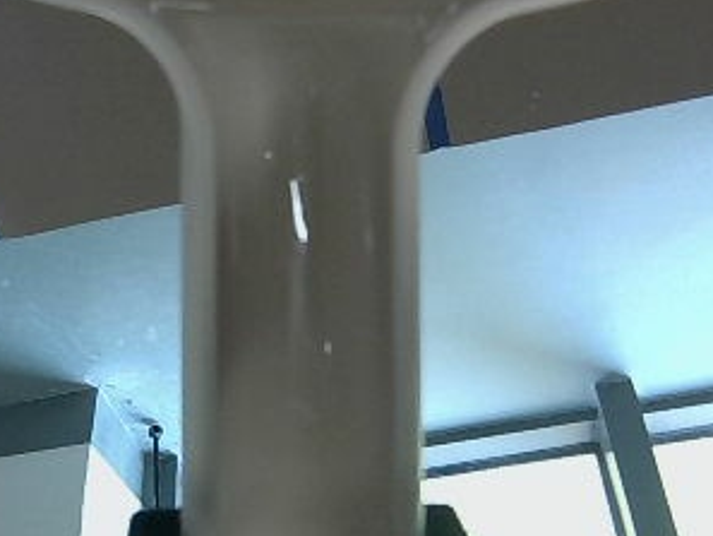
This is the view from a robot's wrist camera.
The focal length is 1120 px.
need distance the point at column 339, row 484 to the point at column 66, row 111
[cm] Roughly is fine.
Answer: It's about 42 centimetres.
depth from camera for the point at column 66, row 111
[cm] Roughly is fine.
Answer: The point at column 66, row 111 sits about 52 centimetres away.
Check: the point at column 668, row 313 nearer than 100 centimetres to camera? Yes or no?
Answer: No.
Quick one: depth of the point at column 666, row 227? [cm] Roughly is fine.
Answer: That's 157 centimetres.
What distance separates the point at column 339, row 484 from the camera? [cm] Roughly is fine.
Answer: It's 14 centimetres away.
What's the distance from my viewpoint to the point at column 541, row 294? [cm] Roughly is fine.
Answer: About 166 centimetres from the camera.
